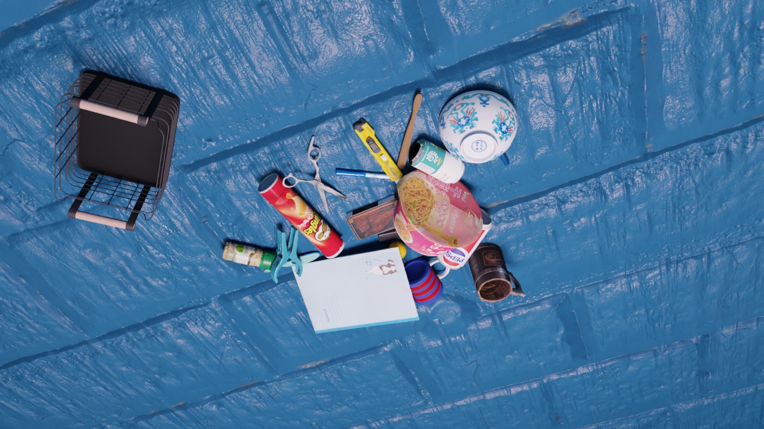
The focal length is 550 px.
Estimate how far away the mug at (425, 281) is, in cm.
122.7
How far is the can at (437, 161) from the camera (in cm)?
103.5
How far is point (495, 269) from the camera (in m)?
1.161
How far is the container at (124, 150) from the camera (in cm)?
93.9
